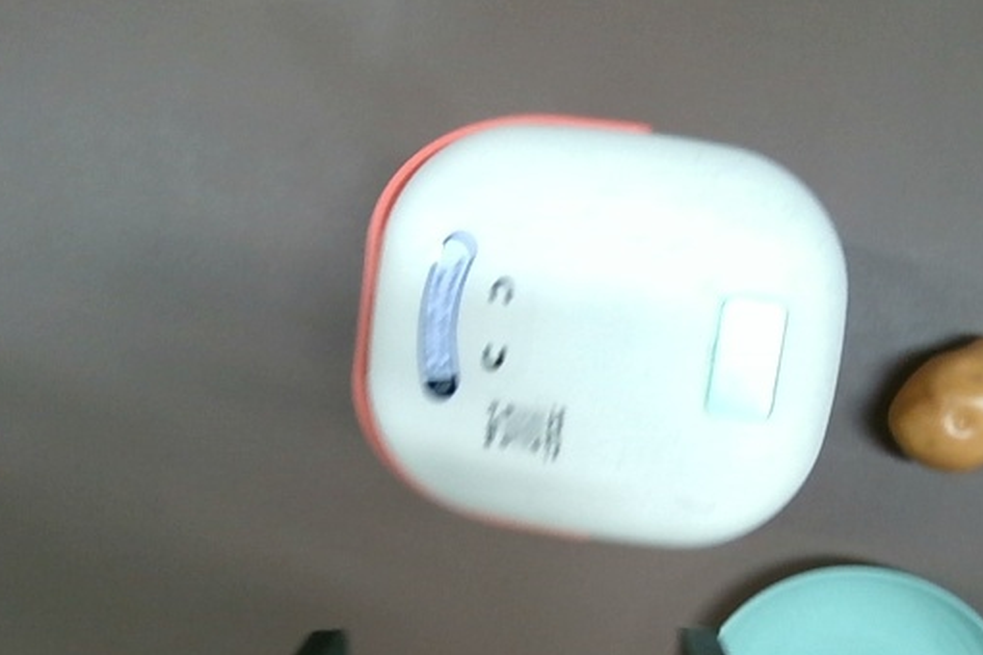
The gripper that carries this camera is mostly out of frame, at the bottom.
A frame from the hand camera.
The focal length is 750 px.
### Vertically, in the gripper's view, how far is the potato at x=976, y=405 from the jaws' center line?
Around 1.0 cm up, I think.

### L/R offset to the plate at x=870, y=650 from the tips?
Best guess: 19.5 cm to the right.

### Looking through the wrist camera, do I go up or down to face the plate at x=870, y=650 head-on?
Looks like down.

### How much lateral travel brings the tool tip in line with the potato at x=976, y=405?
From here, 22.7 cm to the right.

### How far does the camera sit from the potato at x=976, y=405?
About 39.5 cm.

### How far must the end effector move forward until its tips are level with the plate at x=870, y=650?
Something like 28.6 cm.

